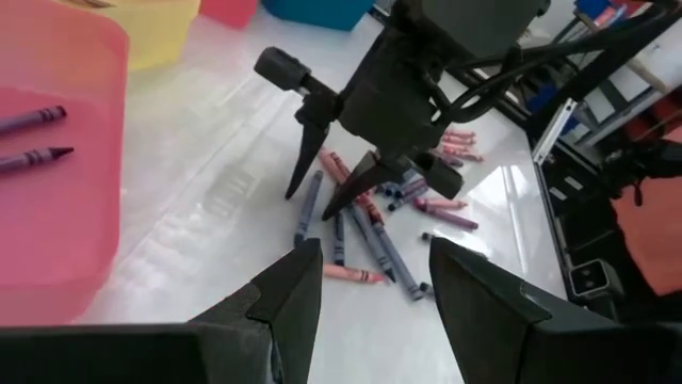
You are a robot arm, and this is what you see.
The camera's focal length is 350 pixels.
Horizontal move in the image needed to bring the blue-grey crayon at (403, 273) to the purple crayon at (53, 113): left.
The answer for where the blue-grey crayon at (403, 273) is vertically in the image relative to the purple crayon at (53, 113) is down.
